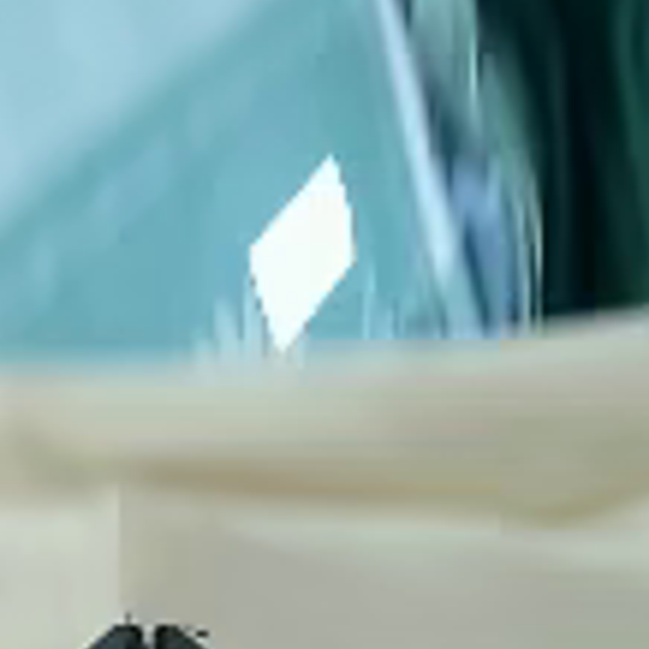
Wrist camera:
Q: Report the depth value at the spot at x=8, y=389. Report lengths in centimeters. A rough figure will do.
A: 40 centimetres
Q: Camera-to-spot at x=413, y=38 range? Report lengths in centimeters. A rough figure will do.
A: 68 centimetres
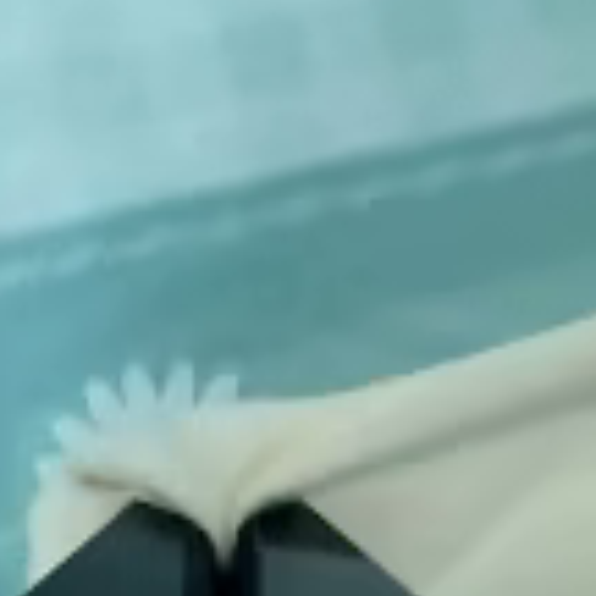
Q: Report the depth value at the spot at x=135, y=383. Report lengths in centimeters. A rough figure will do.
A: 57 centimetres
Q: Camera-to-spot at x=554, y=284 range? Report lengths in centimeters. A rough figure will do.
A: 61 centimetres
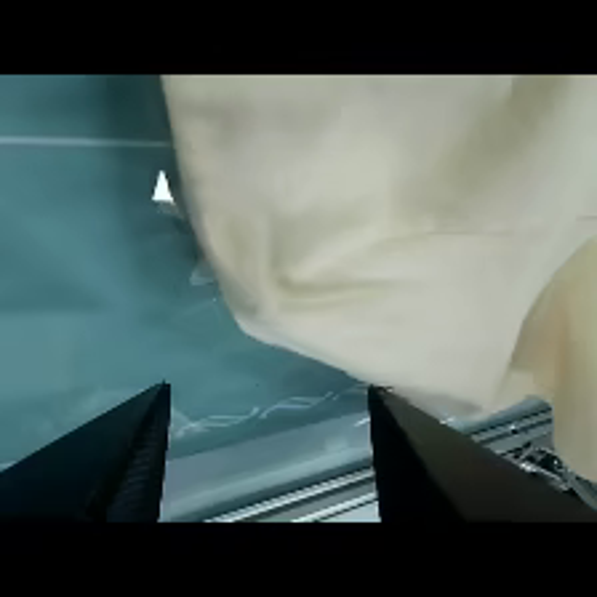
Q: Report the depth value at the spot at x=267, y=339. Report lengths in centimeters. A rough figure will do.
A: 22 centimetres
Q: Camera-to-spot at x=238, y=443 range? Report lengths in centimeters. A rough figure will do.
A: 27 centimetres
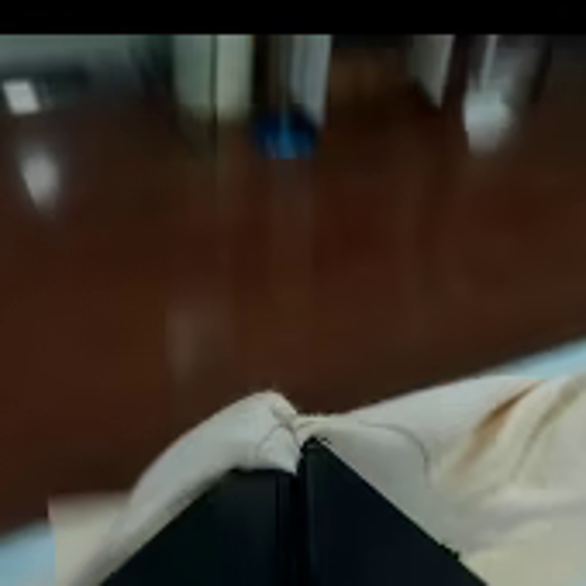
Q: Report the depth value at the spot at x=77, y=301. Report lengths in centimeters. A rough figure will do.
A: 102 centimetres
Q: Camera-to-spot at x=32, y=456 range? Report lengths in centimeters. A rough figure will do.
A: 82 centimetres
